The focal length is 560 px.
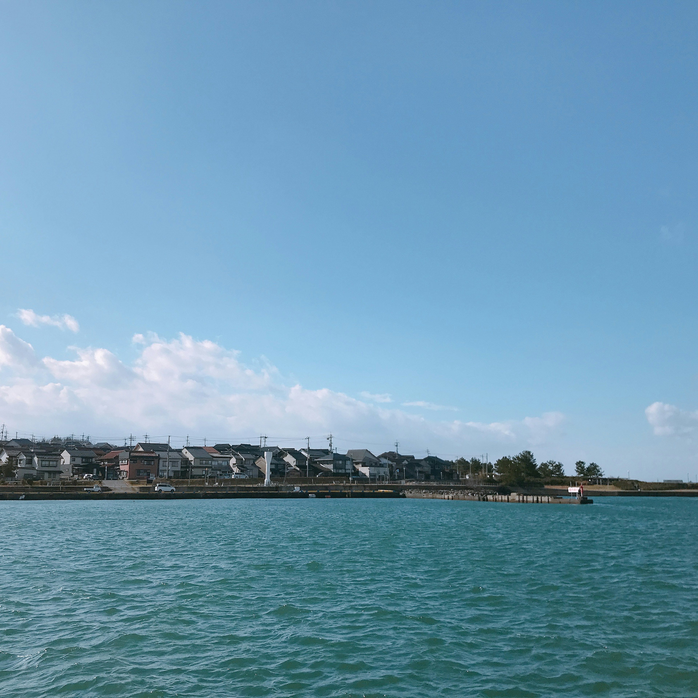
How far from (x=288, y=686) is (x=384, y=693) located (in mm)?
2305

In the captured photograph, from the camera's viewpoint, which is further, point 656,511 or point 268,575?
point 656,511

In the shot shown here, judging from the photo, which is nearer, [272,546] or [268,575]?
[268,575]

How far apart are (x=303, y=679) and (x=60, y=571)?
18.7 m

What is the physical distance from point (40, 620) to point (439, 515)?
56800 mm

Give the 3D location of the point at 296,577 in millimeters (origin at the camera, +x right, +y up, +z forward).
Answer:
(-2458, -10695, 26062)

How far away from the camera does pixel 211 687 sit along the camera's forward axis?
43.1ft

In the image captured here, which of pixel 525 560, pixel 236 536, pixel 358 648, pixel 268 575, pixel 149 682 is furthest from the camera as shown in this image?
pixel 236 536

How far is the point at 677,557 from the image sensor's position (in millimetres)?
34500

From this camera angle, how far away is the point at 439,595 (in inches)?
896

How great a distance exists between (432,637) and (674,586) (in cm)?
1477

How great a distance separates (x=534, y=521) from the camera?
61.9 m

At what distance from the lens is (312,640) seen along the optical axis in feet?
54.8

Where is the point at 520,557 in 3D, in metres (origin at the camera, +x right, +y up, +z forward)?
(10.16, -12.38, 33.06)

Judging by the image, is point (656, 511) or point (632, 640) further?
point (656, 511)

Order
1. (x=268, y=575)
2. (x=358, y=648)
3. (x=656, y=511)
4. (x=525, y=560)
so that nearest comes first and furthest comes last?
1. (x=358, y=648)
2. (x=268, y=575)
3. (x=525, y=560)
4. (x=656, y=511)

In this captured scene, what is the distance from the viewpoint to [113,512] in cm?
6788

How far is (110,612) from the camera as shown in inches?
760

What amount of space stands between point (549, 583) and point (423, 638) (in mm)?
11078

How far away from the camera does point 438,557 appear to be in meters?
32.8

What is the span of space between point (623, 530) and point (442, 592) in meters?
36.4

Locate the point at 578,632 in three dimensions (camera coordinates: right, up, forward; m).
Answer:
(7.27, -9.01, 17.70)

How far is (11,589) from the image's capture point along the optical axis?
22938mm
